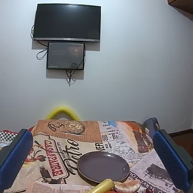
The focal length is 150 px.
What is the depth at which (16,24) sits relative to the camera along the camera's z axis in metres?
1.309

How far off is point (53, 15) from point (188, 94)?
2.161m

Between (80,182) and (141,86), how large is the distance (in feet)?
4.937

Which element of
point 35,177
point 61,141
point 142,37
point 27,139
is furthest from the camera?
point 142,37

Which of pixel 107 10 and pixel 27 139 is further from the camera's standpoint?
pixel 107 10

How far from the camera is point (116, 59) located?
1609 millimetres

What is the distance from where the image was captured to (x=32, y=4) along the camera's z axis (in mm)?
1302

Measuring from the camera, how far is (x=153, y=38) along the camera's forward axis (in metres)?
1.664

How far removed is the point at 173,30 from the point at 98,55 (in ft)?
3.913

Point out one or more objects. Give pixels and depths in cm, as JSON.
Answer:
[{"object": "peeled citrus segment", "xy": [127, 186], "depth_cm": 38.3}, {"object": "dark television", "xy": [67, 23], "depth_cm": 136.7}, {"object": "small dark grape", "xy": [149, 191], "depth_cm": 37.2}, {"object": "smaller screen", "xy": [65, 56], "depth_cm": 141.7}]

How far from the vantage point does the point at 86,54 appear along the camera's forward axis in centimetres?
153.2

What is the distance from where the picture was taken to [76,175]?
0.441 meters

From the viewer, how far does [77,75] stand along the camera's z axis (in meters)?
1.551

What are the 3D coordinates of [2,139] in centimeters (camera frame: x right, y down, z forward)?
(-66.3, 31.4, 83.4)

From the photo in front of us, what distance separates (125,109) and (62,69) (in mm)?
879

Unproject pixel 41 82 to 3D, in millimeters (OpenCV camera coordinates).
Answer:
(-600, -149, 1481)

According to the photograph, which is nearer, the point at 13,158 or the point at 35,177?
the point at 13,158

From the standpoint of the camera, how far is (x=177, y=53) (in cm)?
177.5
